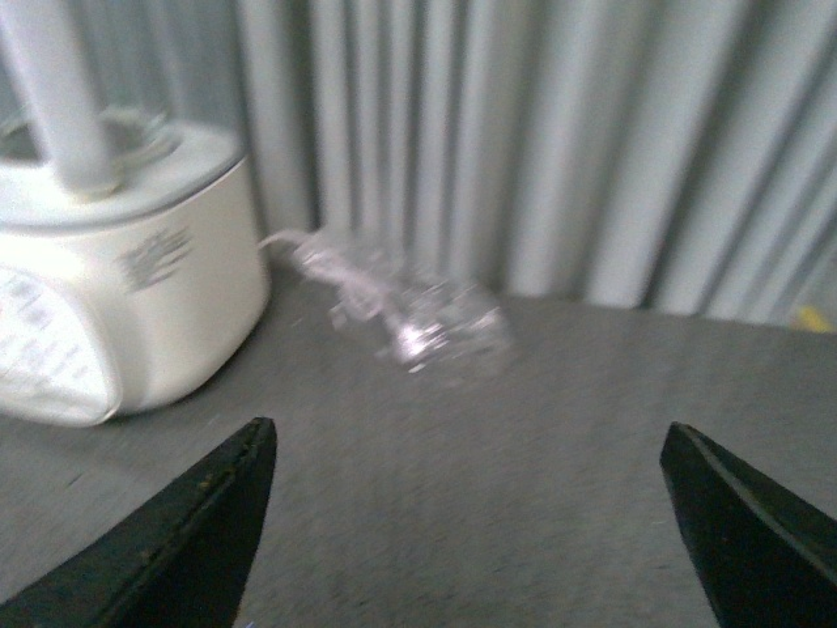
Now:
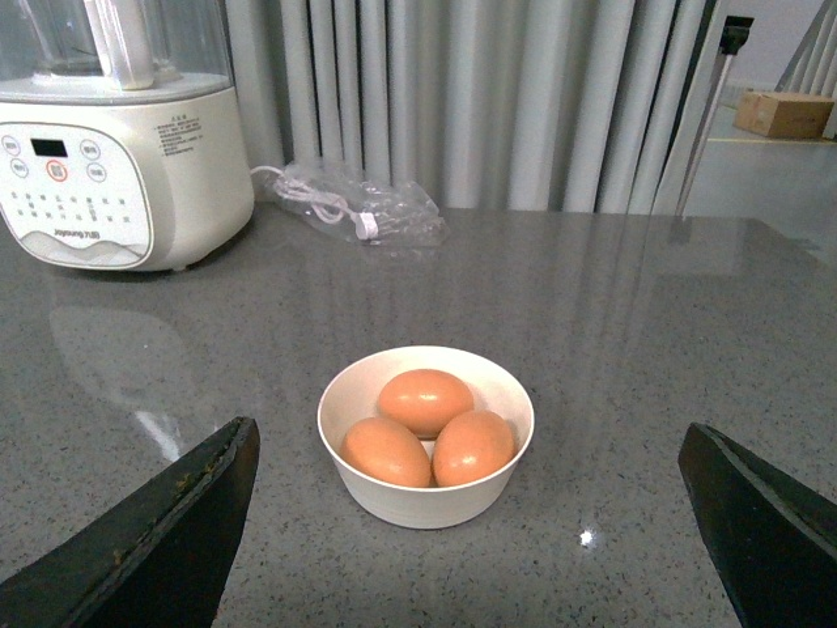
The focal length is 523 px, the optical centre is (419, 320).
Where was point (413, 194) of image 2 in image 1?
[471, 300]
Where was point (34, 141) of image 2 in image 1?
out of view
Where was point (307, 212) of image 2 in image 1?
[334, 299]
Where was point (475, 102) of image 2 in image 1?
[562, 174]
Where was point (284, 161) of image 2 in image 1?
[311, 214]
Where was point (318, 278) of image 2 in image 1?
[340, 434]
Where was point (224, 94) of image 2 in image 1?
[227, 179]
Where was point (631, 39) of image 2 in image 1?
[794, 110]
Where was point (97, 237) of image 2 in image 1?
[43, 387]
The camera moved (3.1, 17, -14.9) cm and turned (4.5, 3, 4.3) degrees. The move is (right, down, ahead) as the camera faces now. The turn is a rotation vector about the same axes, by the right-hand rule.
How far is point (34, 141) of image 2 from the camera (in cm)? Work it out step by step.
Match in image 1: out of view, so can't triangulate
Depth by eye: about 44.7 cm
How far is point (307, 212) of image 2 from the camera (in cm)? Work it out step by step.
Match in image 1: (334, 299)
Lens distortion: small
Without the rotation = (334, 299) rotated by (-4.5, -3, -4.3) degrees = (306, 348)
Disparity in y = 348 - 212 = 136 px
Pixels from centre = 348 - 320 = 28 px
Depth = (focal length * move down - pixels from centre * move ahead) / disparity = (523 * 17 - 28 * (-14.9)) / 136 = (8891 - (-417.2)) / 136 = 9308.2 / 136 = 68.4 cm
